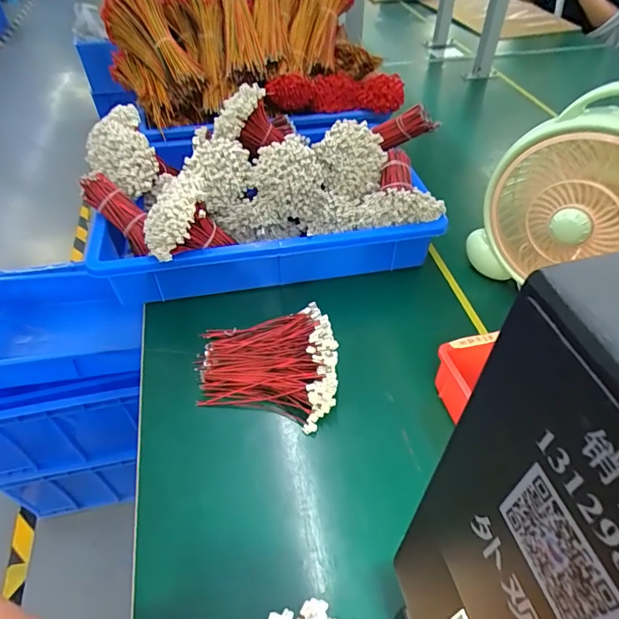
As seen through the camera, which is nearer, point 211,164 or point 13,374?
point 211,164

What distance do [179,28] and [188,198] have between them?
468mm

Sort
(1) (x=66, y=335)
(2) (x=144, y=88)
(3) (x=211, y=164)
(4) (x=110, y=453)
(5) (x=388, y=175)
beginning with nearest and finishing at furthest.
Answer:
1. (3) (x=211, y=164)
2. (5) (x=388, y=175)
3. (2) (x=144, y=88)
4. (1) (x=66, y=335)
5. (4) (x=110, y=453)

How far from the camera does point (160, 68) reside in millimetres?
753

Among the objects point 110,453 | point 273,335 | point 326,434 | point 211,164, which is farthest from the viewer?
point 110,453

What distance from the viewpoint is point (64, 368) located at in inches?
32.59

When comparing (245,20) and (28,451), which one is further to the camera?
(28,451)

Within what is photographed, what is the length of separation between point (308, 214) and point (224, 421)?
0.925 ft

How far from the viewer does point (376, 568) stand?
1.191ft

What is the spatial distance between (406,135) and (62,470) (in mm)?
935

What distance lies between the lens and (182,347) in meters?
0.528

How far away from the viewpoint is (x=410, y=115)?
2.214 ft

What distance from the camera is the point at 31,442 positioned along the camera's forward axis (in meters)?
0.905

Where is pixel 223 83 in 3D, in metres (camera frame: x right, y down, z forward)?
(-0.135, -0.354, 0.713)

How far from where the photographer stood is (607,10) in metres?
1.546

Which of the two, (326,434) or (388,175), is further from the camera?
(388,175)

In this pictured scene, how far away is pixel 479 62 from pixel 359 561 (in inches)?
47.13

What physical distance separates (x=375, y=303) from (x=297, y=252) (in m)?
0.117

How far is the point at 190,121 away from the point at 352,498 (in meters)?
0.657

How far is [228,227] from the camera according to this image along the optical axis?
581 mm

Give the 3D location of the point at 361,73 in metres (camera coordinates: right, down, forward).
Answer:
(0.098, -0.443, 0.850)

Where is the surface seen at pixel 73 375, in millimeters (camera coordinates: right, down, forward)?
(-436, 121, 838)

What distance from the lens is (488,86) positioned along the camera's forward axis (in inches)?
46.56
